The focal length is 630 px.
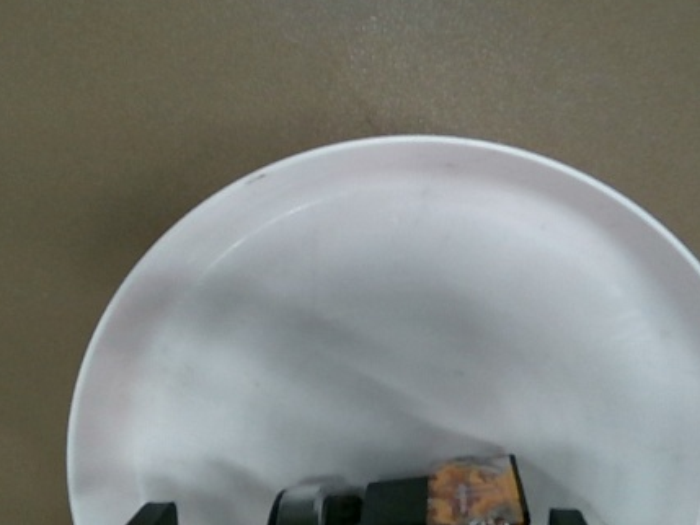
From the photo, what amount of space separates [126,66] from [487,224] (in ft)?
0.346

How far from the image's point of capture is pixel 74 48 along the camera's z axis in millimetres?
178

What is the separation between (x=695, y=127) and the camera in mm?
161

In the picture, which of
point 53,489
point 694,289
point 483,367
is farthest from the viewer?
point 53,489

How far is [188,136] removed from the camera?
17.7cm

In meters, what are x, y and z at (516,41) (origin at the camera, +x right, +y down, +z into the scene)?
(0.043, -0.058, 0.163)

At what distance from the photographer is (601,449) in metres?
0.173

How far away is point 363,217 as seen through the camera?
0.172 meters

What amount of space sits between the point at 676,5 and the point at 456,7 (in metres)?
0.057

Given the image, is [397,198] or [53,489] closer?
[397,198]

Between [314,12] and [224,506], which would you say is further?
[224,506]

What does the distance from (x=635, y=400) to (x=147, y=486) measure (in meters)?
0.143

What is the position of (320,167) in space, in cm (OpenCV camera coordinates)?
(-0.7, -2.3, 15.8)

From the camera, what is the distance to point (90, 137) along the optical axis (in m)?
0.181

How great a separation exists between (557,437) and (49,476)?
6.00 inches

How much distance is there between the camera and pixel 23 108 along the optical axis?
18.2cm

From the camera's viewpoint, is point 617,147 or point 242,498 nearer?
point 617,147

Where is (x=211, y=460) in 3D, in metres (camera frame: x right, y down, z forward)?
(-0.041, 0.059, 0.188)

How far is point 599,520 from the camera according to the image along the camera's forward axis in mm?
176

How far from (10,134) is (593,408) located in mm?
179

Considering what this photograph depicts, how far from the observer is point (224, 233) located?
16.9cm

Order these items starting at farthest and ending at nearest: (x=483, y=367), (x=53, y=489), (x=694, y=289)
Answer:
(x=53, y=489) > (x=483, y=367) > (x=694, y=289)

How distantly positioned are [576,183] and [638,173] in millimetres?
29
